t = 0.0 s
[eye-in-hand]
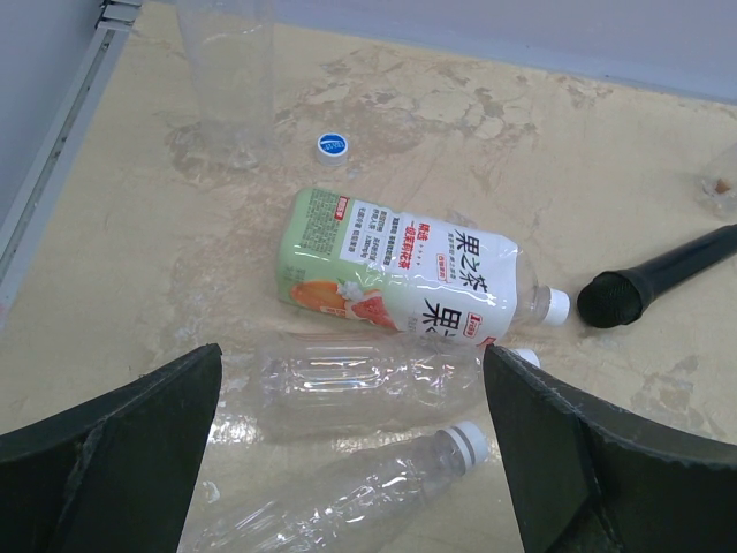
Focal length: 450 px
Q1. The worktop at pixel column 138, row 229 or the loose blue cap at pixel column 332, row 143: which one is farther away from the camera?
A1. the loose blue cap

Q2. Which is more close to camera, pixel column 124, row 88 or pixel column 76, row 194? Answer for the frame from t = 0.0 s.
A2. pixel column 76, row 194

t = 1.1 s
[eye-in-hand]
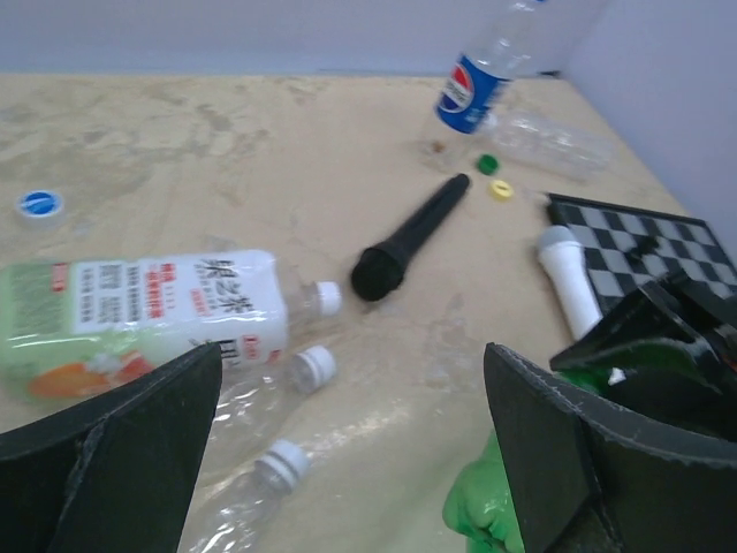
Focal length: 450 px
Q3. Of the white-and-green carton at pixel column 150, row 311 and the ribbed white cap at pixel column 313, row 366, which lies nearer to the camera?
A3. the white-and-green carton

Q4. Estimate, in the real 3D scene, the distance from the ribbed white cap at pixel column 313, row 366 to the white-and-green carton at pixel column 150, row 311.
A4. 4.9 in

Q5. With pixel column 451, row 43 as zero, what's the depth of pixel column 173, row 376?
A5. -23.5 in

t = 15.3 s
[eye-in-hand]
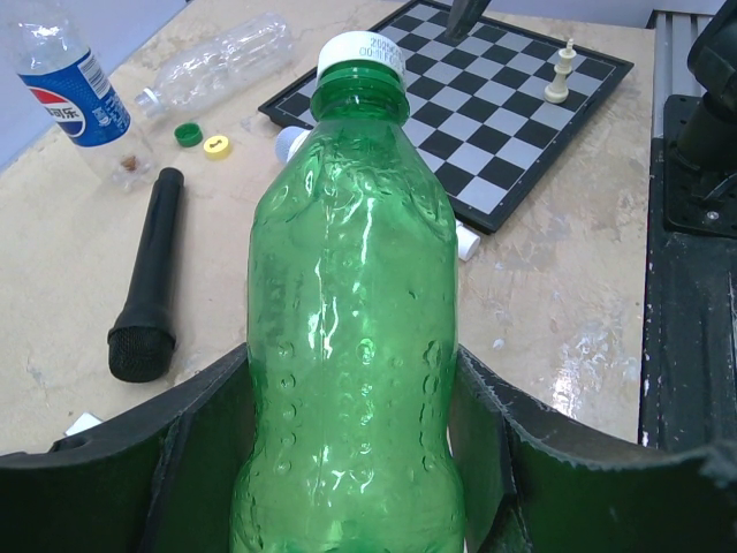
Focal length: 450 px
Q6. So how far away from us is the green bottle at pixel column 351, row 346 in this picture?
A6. 4.0 in

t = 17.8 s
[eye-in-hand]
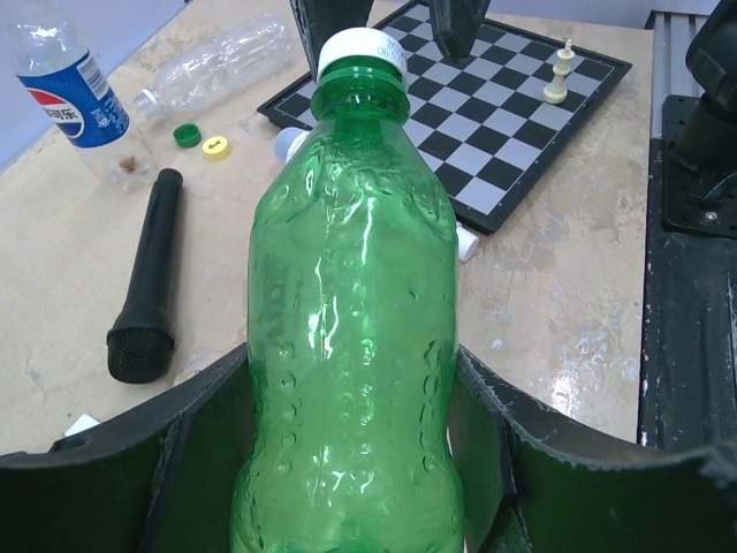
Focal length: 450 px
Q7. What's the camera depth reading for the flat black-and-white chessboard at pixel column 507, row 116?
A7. 19.1 in

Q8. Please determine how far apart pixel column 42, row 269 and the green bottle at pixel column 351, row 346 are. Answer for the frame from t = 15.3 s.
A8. 18.4 in

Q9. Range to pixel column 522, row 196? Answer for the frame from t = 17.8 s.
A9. 16.8 in

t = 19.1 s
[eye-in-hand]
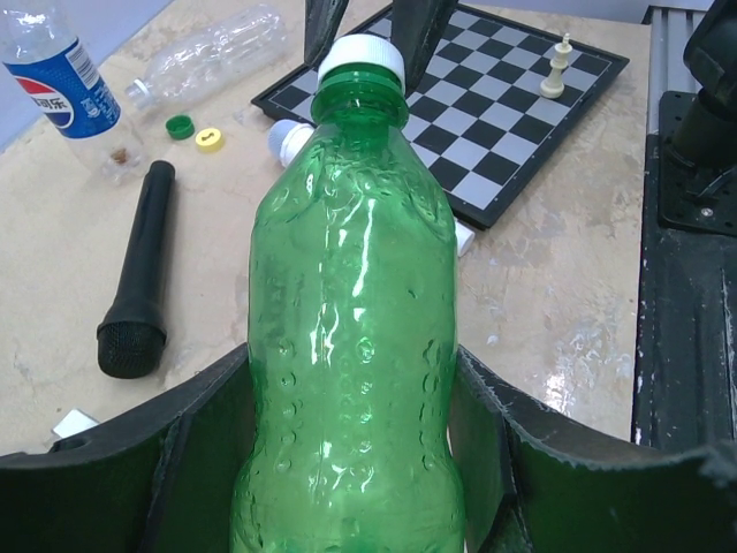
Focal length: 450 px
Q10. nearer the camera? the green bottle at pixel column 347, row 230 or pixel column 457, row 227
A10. the green bottle at pixel column 347, row 230

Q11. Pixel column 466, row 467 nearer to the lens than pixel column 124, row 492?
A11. no

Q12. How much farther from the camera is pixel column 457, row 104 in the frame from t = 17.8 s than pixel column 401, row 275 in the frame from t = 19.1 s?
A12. 15.4 in

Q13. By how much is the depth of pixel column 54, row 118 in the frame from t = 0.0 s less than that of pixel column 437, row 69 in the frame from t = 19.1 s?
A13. 3.8 in

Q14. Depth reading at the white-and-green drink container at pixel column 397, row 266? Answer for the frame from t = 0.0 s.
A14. 12.2 in

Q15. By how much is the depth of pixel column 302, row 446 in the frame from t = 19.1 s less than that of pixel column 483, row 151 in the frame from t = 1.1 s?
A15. 21.4 in

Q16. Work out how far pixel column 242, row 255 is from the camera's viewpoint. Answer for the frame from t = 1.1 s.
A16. 13.2 in

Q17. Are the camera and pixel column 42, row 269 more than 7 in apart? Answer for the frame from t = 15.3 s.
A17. yes

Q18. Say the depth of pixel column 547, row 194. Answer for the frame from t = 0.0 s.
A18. 18.4 in

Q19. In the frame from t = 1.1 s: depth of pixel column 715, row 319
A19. 8.9 in

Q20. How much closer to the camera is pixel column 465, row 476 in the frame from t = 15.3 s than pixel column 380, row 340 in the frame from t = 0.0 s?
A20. 7.6 in

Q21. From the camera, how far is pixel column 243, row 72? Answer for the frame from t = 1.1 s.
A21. 22.1 in

